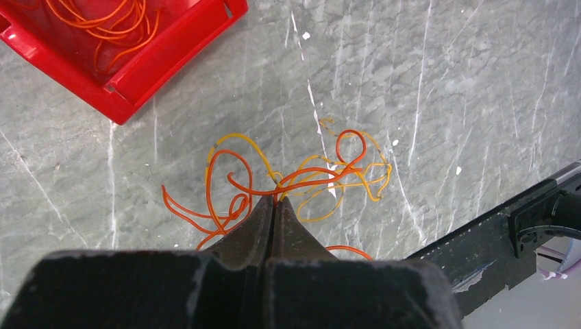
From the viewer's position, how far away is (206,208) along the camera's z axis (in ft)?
0.797

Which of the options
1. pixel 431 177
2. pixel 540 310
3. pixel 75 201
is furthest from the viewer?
pixel 540 310

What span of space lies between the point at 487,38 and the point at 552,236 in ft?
1.012

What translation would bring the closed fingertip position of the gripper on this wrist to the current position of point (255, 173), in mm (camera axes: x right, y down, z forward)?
(-24, -11, 107)

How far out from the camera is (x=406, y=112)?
31.4 centimetres

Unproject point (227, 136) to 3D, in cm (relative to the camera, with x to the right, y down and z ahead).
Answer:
(-5.1, -2.4, 24.3)

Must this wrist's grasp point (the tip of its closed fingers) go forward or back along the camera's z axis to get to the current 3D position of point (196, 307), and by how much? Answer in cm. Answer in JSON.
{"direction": "back", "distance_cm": 11.7}

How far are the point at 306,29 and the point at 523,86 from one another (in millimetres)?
323

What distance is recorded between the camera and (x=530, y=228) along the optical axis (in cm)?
41.0

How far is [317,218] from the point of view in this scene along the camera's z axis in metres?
0.286

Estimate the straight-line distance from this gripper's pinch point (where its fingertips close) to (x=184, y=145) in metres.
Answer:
0.116

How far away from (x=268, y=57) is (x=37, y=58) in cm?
15.8

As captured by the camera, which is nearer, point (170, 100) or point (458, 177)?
point (170, 100)

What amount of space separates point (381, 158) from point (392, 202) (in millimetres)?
51

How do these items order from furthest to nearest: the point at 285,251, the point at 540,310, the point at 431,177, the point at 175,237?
the point at 540,310
the point at 431,177
the point at 175,237
the point at 285,251

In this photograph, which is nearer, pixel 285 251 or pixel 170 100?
pixel 285 251

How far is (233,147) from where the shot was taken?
246mm

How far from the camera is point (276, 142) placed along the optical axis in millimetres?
261

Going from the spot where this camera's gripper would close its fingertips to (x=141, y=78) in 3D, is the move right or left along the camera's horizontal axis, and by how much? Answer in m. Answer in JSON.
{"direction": "left", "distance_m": 0.084}

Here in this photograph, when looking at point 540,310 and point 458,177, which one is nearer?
point 458,177

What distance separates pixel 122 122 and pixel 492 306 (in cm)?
50.0

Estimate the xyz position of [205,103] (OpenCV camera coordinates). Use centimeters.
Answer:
(-6.6, -4.9, 23.4)

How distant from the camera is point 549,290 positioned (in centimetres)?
46.5

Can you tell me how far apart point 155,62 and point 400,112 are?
0.238 m

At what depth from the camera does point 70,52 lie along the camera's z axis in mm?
189

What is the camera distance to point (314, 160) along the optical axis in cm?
27.7

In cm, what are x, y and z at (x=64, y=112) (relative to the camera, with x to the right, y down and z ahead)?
(-15.3, -3.6, 19.8)
